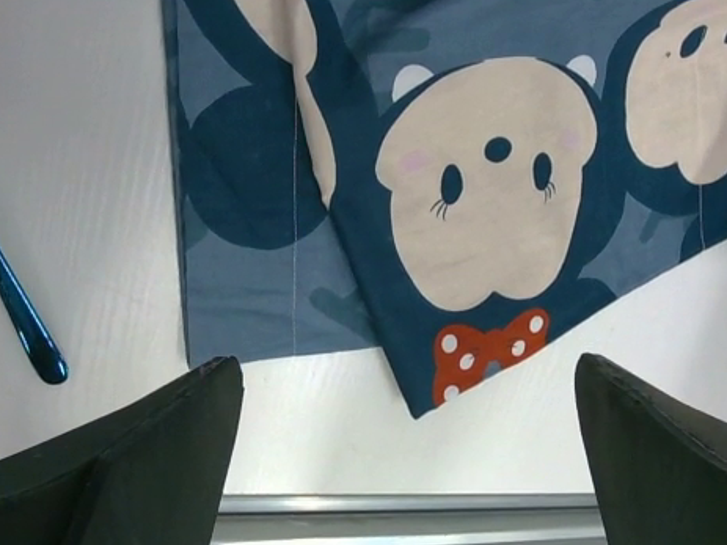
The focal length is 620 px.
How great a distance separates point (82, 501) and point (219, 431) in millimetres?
54

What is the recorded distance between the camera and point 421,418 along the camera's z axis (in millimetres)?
349

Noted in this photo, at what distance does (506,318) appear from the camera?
339mm

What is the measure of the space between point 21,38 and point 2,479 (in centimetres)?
19.6

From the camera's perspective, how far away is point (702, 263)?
0.39 metres

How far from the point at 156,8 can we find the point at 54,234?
0.10m

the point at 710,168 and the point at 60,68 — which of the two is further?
the point at 710,168

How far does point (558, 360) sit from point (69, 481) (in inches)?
13.30

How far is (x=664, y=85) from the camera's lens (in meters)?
0.33

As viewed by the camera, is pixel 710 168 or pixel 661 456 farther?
pixel 710 168

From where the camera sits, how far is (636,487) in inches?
4.04

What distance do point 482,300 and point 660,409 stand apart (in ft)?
0.76

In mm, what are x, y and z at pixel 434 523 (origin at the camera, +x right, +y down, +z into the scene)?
(45, 161, 386)

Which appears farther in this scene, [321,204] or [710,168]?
[710,168]

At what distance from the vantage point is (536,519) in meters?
0.42

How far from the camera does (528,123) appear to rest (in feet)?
1.00

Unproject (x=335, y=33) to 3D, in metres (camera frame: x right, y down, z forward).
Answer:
(-0.011, -0.095, 0.247)

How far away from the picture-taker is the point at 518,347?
1.136 ft

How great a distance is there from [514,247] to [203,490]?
0.24 m

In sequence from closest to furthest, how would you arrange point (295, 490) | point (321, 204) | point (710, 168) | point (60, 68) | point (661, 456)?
point (661, 456) → point (60, 68) → point (321, 204) → point (295, 490) → point (710, 168)

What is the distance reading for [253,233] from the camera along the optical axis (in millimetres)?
275

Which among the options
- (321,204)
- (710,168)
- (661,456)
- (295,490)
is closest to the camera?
(661,456)

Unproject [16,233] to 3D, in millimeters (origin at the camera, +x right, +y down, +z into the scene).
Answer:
(-133, -15, 242)
